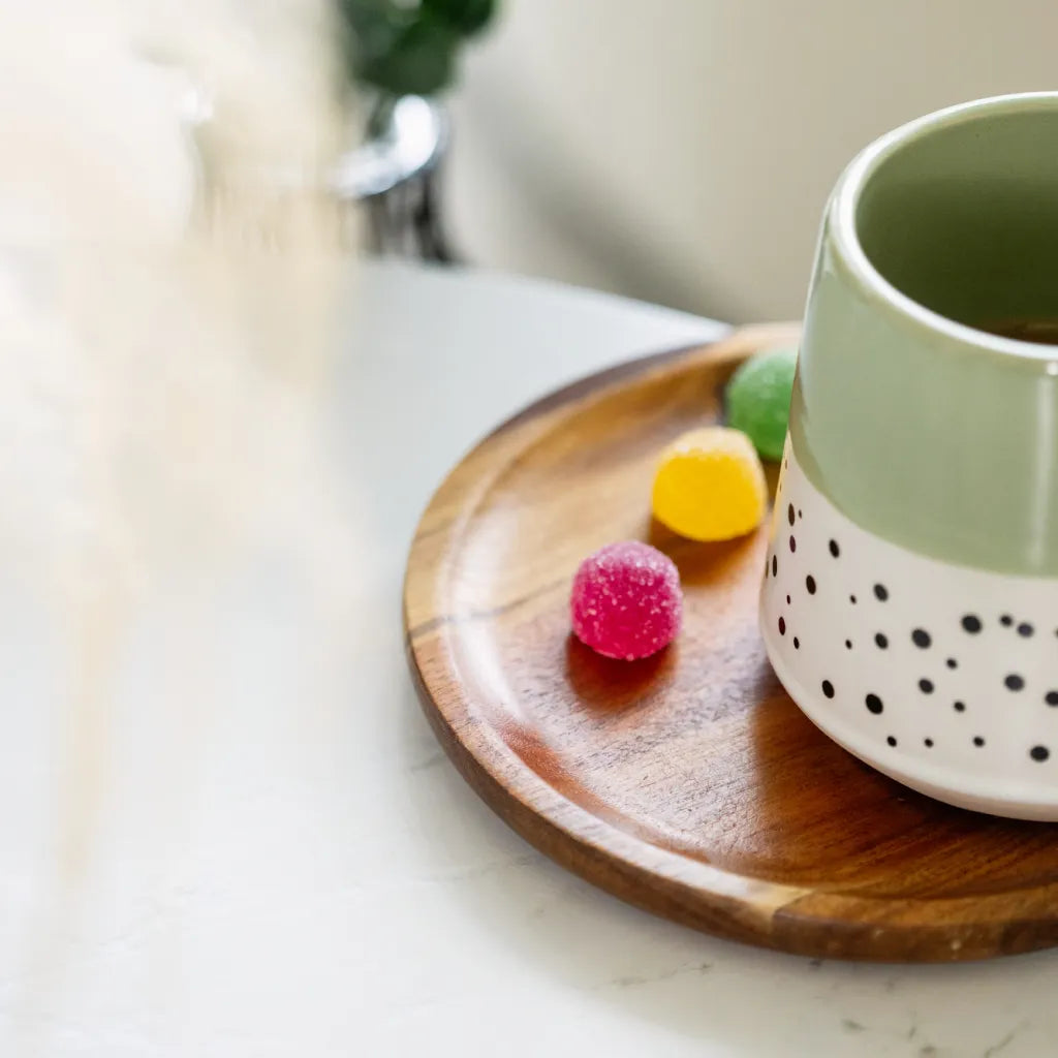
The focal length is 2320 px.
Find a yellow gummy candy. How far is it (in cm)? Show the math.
Pixel: (710, 485)
Edges: (666, 525), (752, 444)
Size in the image = √((752 - 666)² + (525 - 444)²) = 118 px
Real size ≈ 2.1 cm
Distance = focal length · real size / size in the image = 2320 · 2.1 / 118 = 41.3 cm
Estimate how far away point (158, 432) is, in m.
0.454
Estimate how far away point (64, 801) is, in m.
0.377
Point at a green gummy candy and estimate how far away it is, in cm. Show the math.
Pixel: (763, 399)
Edges: (757, 450), (769, 349)
Size in the image = √((769 - 757)² + (450 - 349)²) = 102 px
Real size ≈ 1.9 cm
Distance = focal length · real size / size in the image = 2320 · 1.9 / 102 = 43.2 cm
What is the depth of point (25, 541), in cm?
42.6
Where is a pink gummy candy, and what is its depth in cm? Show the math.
Pixel: (626, 601)
Edges: (616, 657), (636, 540)
Size in the image = √((636 - 616)² + (657 - 540)²) = 119 px
Real size ≈ 2.0 cm
Distance = focal length · real size / size in the image = 2320 · 2.0 / 119 = 39.0 cm
